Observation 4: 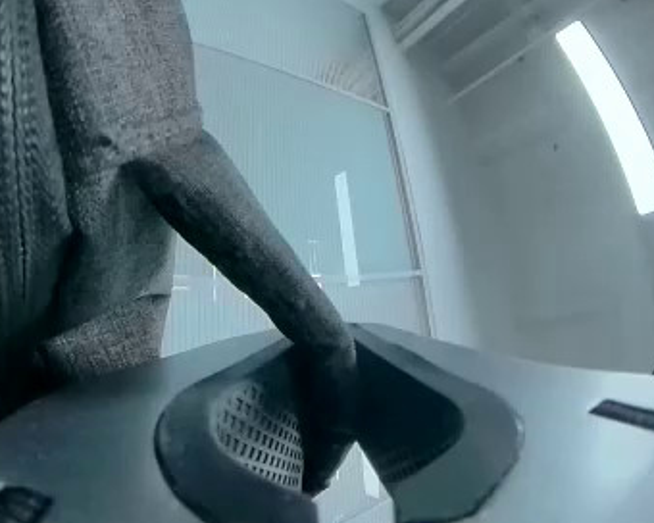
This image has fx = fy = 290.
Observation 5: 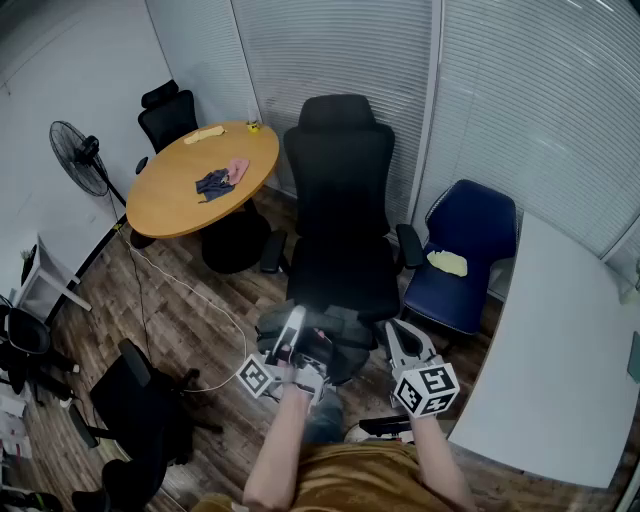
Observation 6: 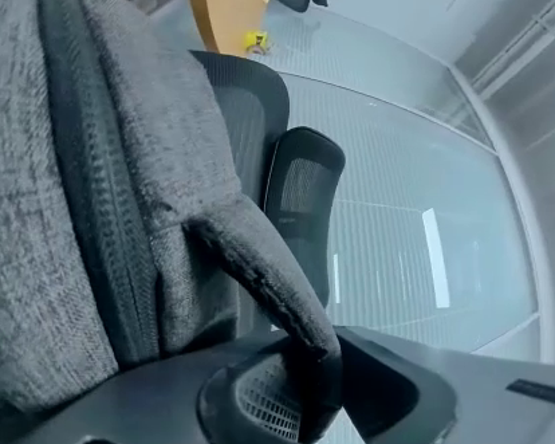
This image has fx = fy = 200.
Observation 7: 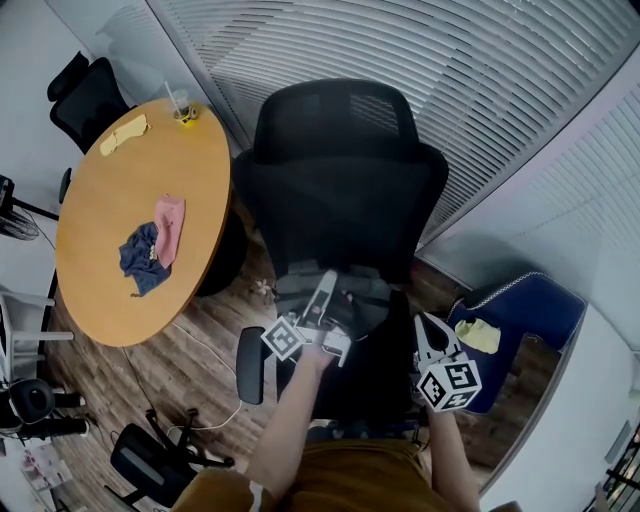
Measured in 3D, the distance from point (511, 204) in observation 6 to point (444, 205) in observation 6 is 0.79 m.
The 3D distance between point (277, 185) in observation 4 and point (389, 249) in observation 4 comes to 0.71 m.
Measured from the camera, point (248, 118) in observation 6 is 0.30 m away.
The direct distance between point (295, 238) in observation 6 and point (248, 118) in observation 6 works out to 0.21 m.
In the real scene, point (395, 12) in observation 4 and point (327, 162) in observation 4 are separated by 2.07 m, point to point.
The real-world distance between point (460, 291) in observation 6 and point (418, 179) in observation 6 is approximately 0.47 m.
